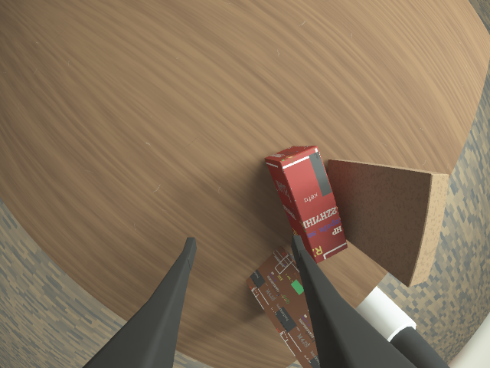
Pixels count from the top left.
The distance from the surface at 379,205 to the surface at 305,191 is 6.6 centimetres.
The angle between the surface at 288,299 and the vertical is 28°.
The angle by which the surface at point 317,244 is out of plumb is 90°.
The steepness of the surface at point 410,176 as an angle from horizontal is 90°.
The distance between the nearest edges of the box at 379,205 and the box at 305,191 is 0.6 centimetres.
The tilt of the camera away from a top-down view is 10°.
